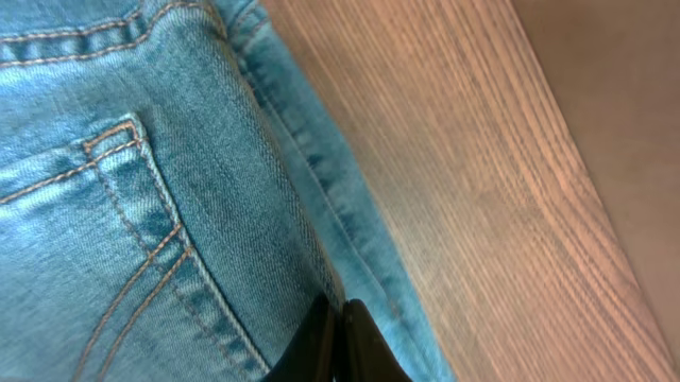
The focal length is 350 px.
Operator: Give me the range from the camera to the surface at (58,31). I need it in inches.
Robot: 6.0 in
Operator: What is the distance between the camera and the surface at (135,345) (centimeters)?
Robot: 15.3 cm
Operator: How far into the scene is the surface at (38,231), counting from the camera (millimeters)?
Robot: 146 mm
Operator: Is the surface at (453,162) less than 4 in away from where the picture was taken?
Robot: No
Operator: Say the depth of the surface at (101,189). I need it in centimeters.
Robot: 14.7 cm
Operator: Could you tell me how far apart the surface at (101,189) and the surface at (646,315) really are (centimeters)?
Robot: 34.7 cm
